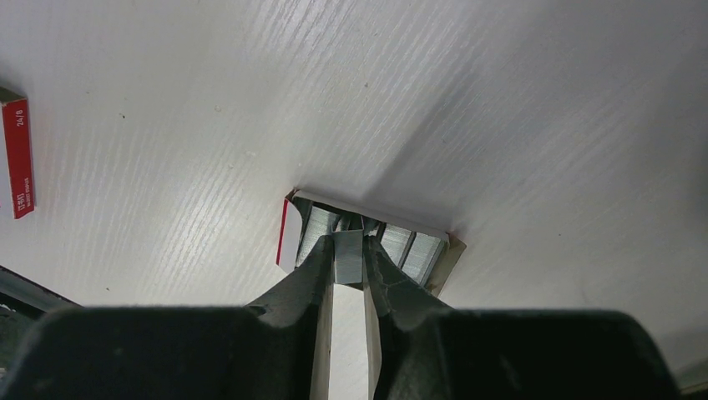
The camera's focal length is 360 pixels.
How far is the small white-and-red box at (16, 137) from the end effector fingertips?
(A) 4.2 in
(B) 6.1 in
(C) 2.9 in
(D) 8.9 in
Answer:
B
